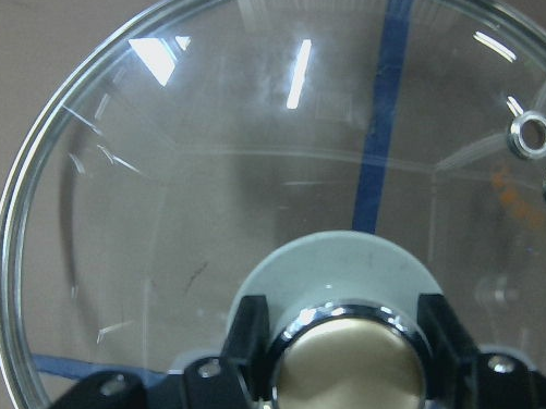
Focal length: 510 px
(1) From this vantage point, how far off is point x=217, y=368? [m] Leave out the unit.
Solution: 0.112
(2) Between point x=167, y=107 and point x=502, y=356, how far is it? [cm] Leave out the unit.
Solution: 15.3
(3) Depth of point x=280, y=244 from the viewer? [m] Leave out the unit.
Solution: 0.218
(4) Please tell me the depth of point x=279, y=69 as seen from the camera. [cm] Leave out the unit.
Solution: 20.0
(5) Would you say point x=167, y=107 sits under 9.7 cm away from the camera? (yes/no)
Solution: no
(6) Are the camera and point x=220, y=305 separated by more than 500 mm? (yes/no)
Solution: no
